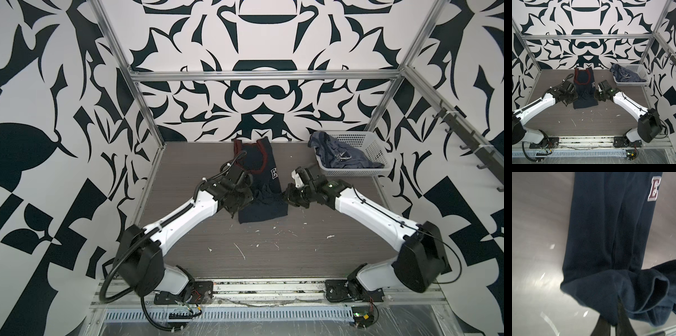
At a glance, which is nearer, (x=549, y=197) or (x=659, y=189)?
(x=549, y=197)

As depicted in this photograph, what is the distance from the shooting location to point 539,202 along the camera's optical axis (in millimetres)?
175

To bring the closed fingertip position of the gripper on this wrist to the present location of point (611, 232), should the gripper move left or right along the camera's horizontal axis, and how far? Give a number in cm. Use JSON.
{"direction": "right", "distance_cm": 2.3}

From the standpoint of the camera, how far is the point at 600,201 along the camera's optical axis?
0.614 feet

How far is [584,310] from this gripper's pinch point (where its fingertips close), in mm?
181

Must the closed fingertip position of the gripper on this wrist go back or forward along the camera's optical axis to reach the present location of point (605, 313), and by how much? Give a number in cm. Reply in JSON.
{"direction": "back", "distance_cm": 2.4}

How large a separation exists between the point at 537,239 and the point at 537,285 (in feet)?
0.274

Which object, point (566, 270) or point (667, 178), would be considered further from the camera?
point (667, 178)

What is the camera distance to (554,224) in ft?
0.617

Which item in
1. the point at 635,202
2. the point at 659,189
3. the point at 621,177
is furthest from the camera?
the point at 659,189

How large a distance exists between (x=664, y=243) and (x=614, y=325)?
0.351 m

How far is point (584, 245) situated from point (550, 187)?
110mm

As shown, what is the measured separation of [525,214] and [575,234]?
0.267ft

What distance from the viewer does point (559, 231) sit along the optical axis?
0.193m

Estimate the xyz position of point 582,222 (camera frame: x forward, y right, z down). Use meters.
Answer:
(0.191, -0.021, -0.061)

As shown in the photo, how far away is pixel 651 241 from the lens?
10.74 inches

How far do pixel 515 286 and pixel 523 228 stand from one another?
0.317 feet

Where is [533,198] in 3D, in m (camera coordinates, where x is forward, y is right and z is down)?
(0.172, -0.098, -0.086)

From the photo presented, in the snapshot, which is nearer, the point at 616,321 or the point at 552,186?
the point at 616,321

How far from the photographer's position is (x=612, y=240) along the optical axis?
0.206 m

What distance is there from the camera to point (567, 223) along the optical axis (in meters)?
0.193

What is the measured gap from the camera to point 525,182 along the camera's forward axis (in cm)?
16.5

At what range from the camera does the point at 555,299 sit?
21.9cm

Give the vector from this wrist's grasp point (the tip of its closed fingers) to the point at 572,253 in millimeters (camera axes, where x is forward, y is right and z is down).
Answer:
(105, -59, -49)

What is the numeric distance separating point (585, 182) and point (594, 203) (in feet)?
0.129

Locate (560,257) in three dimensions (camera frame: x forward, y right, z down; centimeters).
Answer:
(20.3, -6.5, 0.5)

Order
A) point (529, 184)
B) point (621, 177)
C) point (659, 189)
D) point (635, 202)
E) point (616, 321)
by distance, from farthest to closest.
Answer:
point (659, 189) → point (635, 202) → point (621, 177) → point (529, 184) → point (616, 321)
